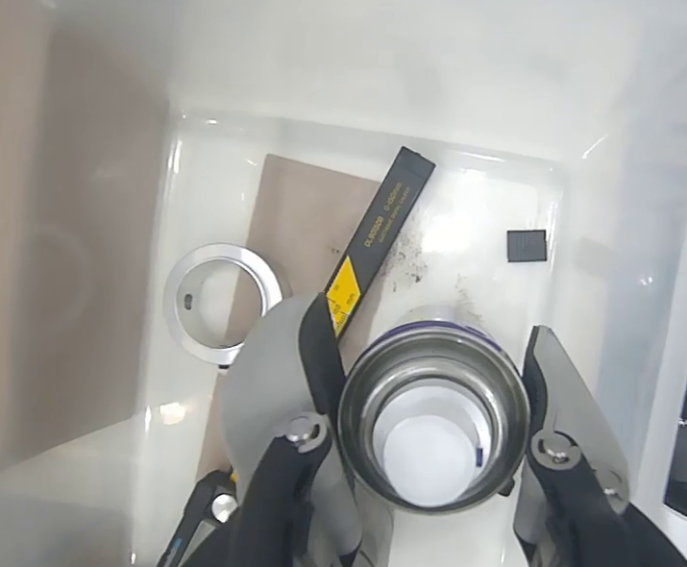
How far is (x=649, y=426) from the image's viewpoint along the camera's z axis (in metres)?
0.097

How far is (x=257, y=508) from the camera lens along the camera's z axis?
0.262ft

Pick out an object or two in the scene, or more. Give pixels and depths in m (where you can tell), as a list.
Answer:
- small black block (528, 245): 0.190 m
- blue can (432, 433): 0.097 m
- metal ring (218, 301)

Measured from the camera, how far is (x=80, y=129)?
6.65 inches

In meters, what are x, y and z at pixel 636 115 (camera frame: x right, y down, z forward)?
(0.090, -0.053, 0.132)

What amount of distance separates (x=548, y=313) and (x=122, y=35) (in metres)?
0.184

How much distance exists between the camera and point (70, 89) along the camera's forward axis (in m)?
0.163

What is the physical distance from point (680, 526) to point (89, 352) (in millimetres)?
726

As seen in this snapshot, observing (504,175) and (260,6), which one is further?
(504,175)

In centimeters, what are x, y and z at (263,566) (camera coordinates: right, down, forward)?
(-1.3, 4.4, 7.0)

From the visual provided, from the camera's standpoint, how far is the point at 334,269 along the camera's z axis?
0.199 m

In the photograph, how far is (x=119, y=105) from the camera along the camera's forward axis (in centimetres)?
18.5

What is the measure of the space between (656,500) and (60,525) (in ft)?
0.657

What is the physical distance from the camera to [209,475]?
20.1 centimetres

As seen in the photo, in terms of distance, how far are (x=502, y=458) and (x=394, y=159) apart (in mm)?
136

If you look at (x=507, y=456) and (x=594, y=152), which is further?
(x=594, y=152)

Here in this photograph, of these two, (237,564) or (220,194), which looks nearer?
(237,564)

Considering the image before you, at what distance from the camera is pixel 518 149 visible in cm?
19.2
